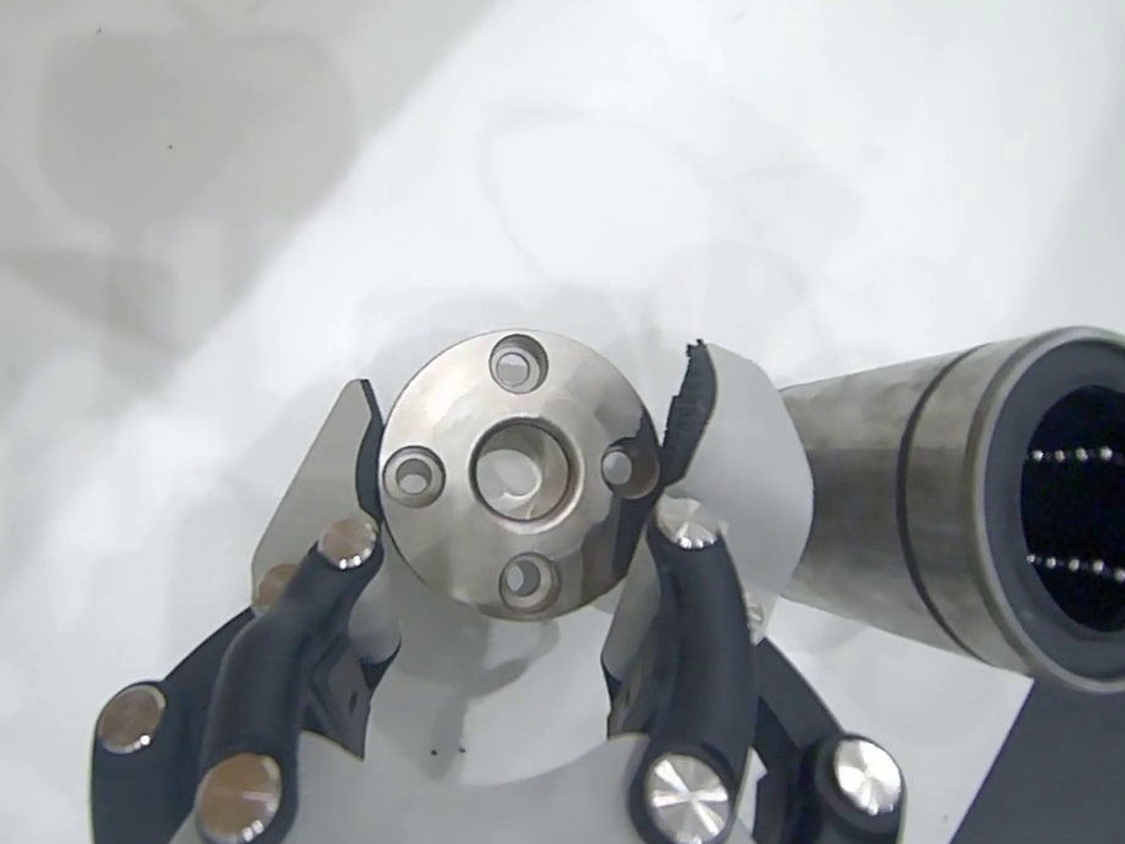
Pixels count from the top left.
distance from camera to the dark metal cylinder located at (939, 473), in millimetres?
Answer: 80
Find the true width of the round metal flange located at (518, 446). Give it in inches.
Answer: 1.7
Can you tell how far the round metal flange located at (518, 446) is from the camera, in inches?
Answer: 4.2
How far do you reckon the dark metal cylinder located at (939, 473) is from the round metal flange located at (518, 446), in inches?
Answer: 2.6
